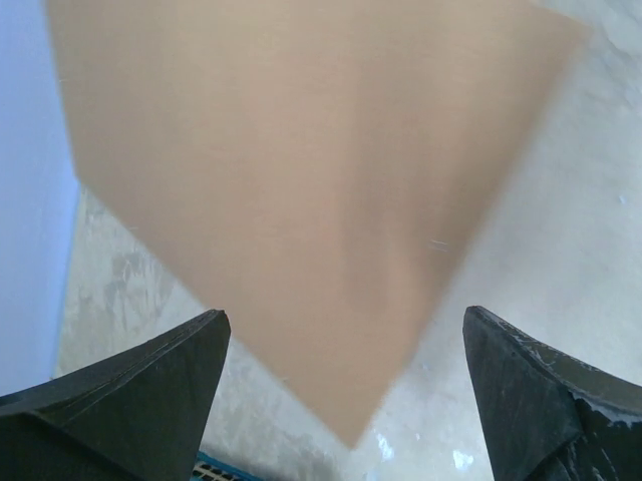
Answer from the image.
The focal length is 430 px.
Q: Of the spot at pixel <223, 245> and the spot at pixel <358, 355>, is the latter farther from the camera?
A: No
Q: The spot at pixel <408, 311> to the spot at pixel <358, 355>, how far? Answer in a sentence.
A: I'd say 6.5 cm.
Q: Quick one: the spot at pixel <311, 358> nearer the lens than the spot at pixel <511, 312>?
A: No
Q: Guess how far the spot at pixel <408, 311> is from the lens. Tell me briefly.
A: Estimated at 38.1 cm.
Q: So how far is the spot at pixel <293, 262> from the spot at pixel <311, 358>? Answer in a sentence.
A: It comes to 9.6 cm.
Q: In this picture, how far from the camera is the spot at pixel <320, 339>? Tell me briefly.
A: Approximately 42.0 cm.
